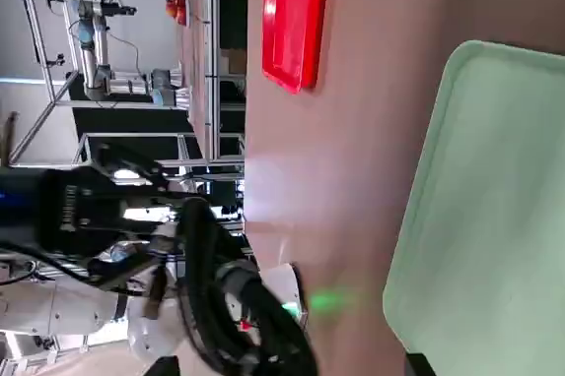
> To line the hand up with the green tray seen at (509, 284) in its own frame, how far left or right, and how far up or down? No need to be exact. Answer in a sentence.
The sideways and vertical offset from the gripper's axis to the green tray seen at (509, 284) is 193 mm to the right and 29 mm down.
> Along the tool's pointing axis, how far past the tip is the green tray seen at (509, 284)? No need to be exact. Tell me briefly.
209 mm forward.
